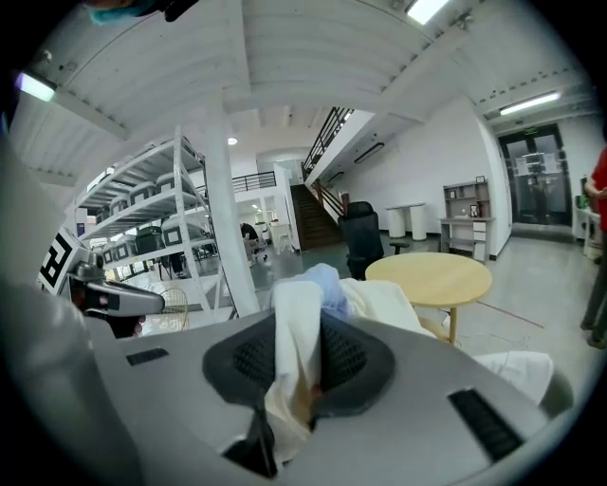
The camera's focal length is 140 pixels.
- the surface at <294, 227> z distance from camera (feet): 11.5
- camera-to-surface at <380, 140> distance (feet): 10.0
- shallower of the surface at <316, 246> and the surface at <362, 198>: surface at <316, 246>
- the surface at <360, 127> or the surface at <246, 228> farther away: surface at <246, 228>
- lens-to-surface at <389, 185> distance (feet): 11.2
